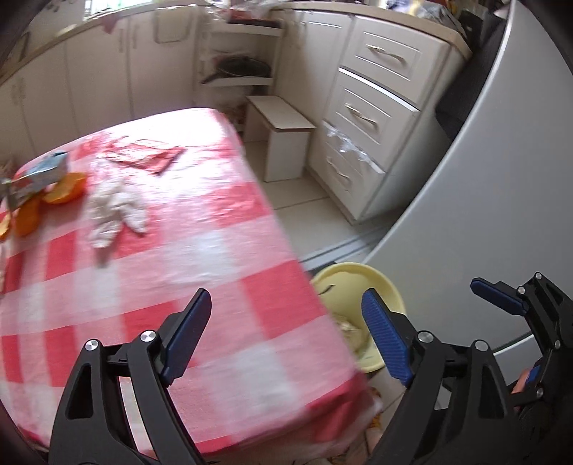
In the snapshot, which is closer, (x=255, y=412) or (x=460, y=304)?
(x=255, y=412)

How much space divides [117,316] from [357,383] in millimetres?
202

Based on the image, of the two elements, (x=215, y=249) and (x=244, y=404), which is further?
(x=215, y=249)

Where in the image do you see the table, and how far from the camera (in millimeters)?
(150,258), 175 millimeters

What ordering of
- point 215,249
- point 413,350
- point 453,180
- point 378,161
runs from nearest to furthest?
point 413,350 → point 215,249 → point 453,180 → point 378,161

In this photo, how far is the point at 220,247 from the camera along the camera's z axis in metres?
0.196

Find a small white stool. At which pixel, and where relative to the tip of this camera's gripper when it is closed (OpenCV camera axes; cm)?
(281, 143), offset (-1.4, -38.2, 67.5)

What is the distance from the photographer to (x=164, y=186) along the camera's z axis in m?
0.232

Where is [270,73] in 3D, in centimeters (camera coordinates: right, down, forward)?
(-7.9, -84.6, 93.7)

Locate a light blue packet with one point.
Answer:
(43, 172)

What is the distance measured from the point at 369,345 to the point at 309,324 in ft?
1.256

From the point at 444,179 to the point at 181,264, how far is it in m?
0.432

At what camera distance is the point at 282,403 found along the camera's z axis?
0.392ft

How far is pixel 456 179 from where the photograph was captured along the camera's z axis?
0.299m

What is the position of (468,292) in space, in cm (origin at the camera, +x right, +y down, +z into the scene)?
(36.9, 12.0, 31.7)

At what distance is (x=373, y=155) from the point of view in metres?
0.620

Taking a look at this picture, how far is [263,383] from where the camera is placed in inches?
5.06

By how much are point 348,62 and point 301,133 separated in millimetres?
346

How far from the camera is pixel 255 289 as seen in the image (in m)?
0.177

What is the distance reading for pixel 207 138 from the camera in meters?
0.306

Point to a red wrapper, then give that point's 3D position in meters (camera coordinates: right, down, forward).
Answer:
(147,157), at (-0.196, -0.107, 0.255)

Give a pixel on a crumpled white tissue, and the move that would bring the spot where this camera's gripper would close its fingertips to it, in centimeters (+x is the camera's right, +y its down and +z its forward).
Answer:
(115,204), offset (-19.8, -6.8, 6.8)

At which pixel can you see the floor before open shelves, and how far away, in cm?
[256,156], 102.3 cm
